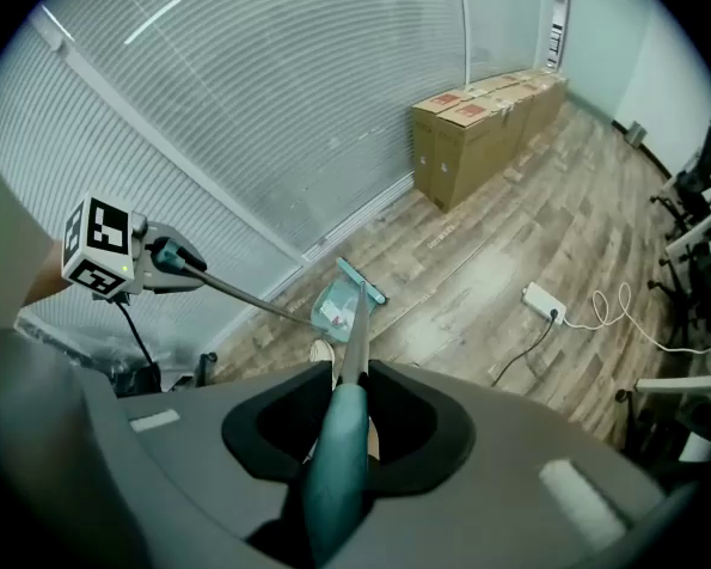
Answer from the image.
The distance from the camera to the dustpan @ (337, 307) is 83 cm.
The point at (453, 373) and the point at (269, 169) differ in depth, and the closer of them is the point at (269, 169).
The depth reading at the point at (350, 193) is 77 cm.
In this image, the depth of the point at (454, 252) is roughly 76 cm.
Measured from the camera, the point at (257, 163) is 44 cm away.
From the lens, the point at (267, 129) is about 38 cm away.
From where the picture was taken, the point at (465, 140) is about 45 cm away.
